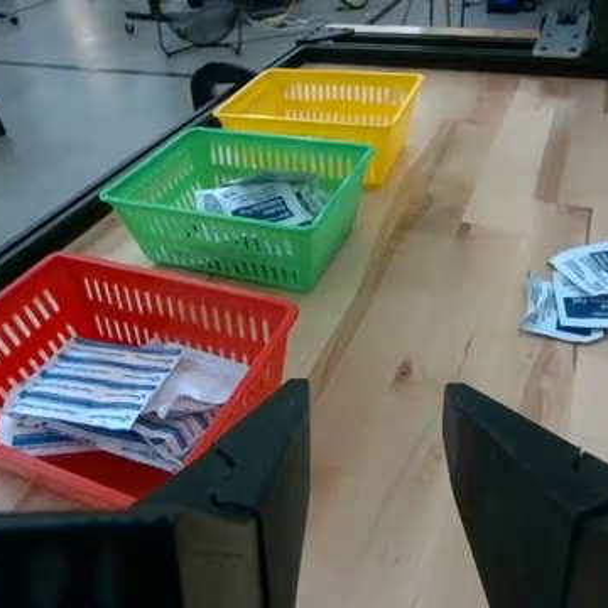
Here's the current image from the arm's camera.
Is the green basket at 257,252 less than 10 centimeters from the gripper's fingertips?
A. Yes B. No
B.
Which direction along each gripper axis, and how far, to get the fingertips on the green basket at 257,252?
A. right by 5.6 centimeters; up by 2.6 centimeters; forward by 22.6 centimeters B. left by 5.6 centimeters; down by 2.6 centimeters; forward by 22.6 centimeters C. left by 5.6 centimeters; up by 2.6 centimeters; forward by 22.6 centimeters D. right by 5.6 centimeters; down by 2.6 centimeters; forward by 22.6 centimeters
B.
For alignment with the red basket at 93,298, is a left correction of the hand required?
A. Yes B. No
A.
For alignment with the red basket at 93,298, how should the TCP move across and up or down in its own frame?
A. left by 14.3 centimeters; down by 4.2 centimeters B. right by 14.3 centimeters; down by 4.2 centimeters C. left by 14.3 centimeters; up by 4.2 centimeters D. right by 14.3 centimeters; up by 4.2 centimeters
A.
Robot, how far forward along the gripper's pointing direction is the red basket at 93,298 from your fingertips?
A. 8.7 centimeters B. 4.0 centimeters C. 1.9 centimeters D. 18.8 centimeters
D.
